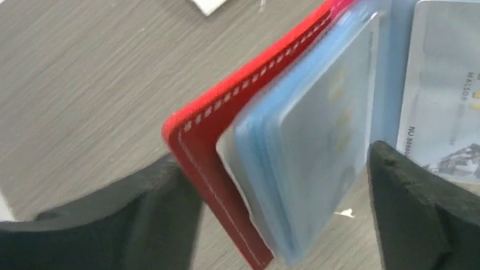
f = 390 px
**Please estimate the fingertips' distance from the red cover at <195, 126>.**
5.7 centimeters

